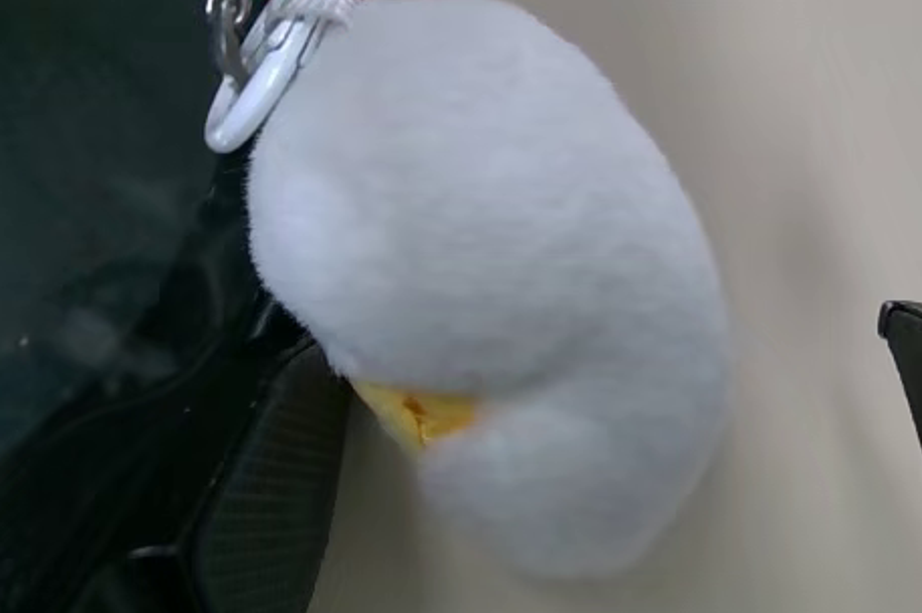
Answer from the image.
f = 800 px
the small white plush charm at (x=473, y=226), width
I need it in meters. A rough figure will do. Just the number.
0.04
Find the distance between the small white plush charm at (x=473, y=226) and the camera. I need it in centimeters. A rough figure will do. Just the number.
7
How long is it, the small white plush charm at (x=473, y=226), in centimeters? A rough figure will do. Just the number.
6
